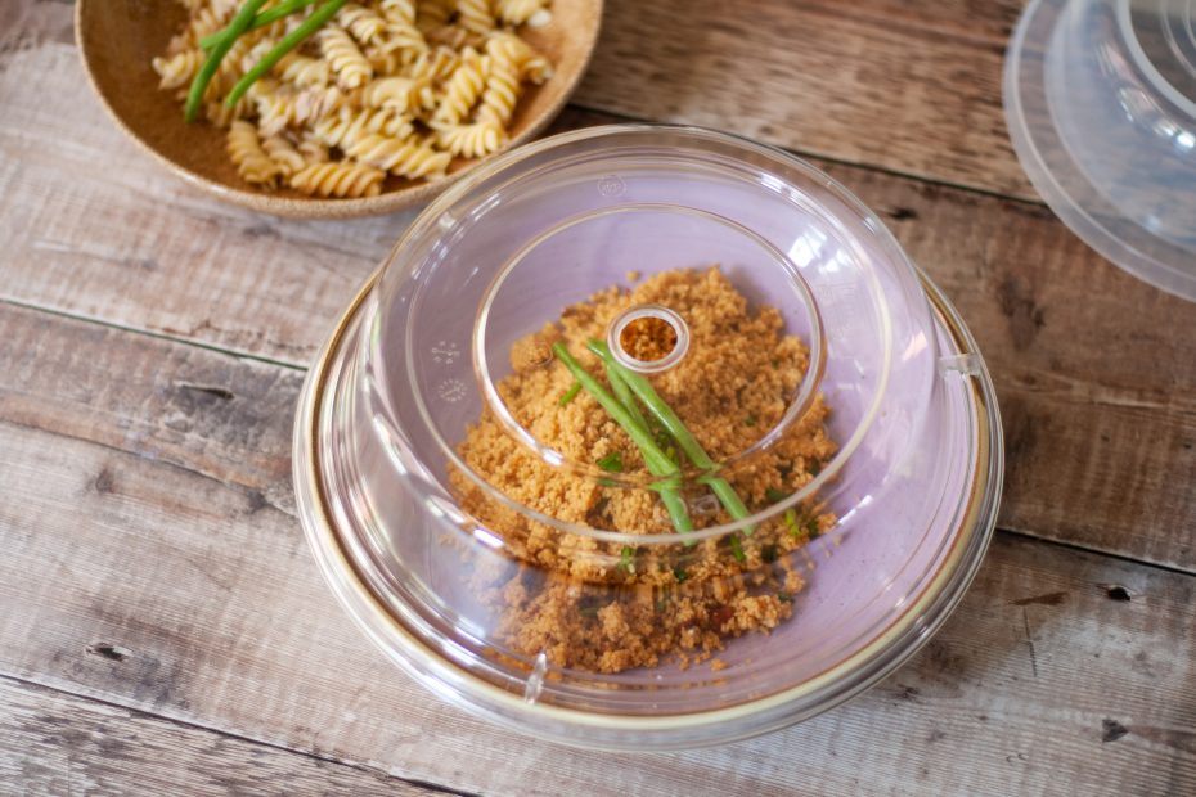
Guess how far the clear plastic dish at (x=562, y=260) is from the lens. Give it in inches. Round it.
26 in.
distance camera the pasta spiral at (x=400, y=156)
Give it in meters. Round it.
0.72 m.
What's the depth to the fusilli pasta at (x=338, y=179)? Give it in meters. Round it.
0.71 m.
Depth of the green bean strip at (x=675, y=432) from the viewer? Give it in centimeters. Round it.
60 cm.
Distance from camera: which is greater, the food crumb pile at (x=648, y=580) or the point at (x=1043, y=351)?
The point at (x=1043, y=351).
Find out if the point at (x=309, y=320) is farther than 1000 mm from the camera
No.
